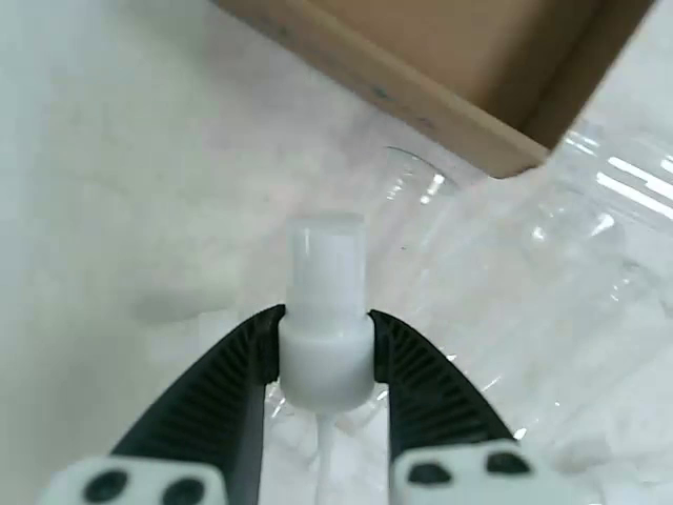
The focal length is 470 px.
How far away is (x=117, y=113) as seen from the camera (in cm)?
20.9

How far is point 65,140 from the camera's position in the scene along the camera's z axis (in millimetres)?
210

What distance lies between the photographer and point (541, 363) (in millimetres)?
220

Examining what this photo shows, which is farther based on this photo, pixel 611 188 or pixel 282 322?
pixel 611 188

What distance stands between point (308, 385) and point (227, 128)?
135mm

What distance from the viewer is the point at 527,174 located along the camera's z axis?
21.5cm

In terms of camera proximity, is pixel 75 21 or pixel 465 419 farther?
pixel 75 21

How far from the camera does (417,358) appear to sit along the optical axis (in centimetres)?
11.3

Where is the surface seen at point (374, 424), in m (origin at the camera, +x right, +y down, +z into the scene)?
(0.014, 0.080, 0.220)

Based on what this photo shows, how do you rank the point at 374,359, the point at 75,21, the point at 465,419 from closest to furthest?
the point at 465,419 → the point at 374,359 → the point at 75,21

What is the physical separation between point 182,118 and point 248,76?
0.035 meters

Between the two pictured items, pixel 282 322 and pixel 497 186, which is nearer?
pixel 282 322

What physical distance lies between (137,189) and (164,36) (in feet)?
0.224

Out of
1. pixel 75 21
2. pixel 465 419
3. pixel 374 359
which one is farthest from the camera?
pixel 75 21

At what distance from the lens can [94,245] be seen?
0.213m

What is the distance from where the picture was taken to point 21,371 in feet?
0.710

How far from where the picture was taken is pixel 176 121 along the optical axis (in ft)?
0.690

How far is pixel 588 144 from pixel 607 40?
0.049m

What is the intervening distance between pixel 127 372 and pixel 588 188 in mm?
226

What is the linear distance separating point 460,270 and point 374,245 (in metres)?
0.041

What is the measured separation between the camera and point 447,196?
215 mm

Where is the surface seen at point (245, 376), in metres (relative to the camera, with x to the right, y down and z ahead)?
(-0.022, 0.027, 0.104)

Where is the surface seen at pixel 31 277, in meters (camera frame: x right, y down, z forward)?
(-0.141, 0.011, 0.214)
